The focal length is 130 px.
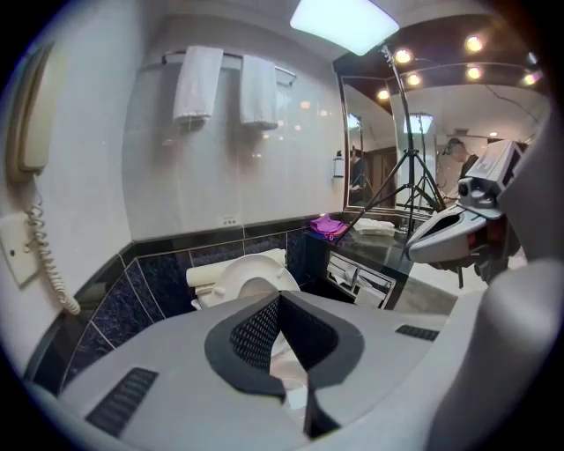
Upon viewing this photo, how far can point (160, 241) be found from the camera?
0.410 metres

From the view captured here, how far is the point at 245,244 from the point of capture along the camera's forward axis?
0.589 meters

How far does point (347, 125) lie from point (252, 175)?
78.5 cm

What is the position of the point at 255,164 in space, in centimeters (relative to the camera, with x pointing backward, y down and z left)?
(-53.1, -25.3, 10.1)

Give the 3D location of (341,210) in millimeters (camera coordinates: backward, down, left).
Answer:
(-882, -91, -436)

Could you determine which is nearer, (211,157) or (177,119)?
(177,119)

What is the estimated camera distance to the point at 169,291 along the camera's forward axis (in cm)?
45.4

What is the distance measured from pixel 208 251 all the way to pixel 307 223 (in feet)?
1.708

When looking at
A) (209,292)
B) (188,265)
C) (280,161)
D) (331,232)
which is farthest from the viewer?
(331,232)

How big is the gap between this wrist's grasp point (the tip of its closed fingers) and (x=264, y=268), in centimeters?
33.7

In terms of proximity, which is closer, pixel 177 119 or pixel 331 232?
pixel 177 119

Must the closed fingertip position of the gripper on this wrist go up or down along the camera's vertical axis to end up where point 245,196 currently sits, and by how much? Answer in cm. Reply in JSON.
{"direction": "up", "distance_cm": 16.7}

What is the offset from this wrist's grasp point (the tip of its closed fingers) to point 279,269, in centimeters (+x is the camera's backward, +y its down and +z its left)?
(-34.2, 10.8, 0.6)

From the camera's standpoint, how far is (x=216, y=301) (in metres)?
0.356

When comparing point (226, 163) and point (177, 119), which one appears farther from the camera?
point (226, 163)

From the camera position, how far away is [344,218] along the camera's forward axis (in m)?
0.905

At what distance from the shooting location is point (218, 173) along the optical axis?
46.8 centimetres

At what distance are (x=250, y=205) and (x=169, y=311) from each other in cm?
64.8

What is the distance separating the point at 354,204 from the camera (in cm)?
89.5

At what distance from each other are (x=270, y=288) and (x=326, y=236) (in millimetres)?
382

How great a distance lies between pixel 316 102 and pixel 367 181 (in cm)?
68.6

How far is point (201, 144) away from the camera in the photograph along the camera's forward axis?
1.347 ft

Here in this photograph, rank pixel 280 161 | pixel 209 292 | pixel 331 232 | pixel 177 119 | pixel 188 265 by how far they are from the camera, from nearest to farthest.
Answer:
1. pixel 177 119
2. pixel 209 292
3. pixel 188 265
4. pixel 280 161
5. pixel 331 232

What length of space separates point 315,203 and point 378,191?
0.345 m

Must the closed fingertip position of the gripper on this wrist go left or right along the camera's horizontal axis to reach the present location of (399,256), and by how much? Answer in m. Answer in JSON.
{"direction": "right", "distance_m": 0.484}

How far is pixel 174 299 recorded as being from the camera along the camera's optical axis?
1.536 feet

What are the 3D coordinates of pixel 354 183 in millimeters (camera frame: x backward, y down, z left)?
(-865, -291, -544)
